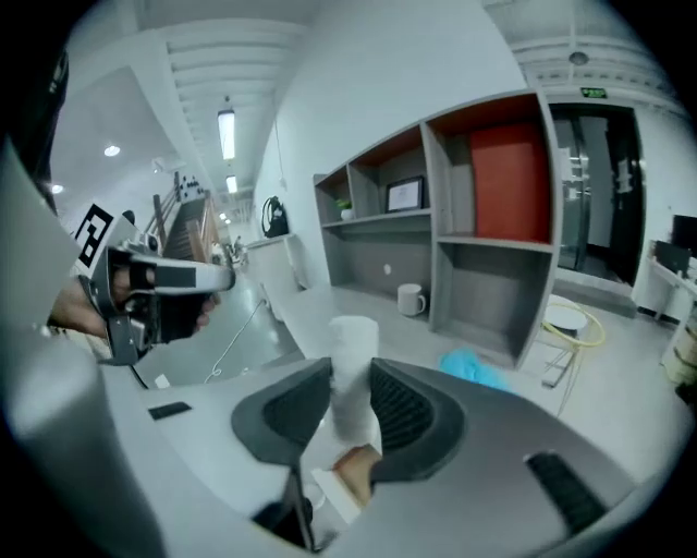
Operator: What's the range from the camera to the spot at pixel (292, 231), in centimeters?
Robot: About 177.8 cm.
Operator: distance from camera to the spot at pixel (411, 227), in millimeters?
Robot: About 549 mm.
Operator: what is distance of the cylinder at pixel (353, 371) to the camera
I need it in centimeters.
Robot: About 10.3 cm.
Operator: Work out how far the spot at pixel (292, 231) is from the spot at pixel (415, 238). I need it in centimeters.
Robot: About 156.8 cm.
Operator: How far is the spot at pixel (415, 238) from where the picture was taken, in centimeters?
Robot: About 56.2 cm.
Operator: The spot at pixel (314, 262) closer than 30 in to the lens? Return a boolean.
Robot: False
